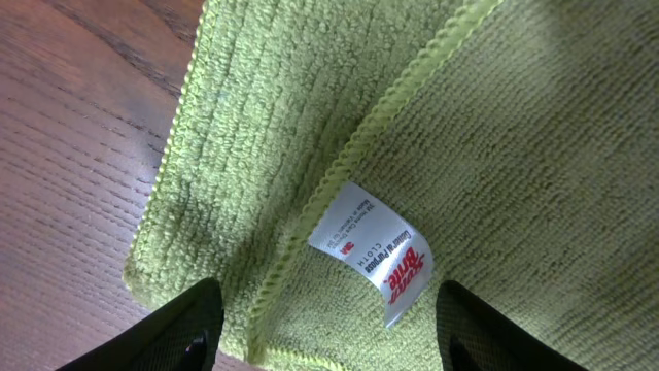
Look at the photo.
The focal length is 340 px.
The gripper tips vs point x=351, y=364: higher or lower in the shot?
The gripper tips are higher in the shot.
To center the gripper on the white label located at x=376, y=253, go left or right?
For the white label located at x=376, y=253, it's right.
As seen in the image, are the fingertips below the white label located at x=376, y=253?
Yes.
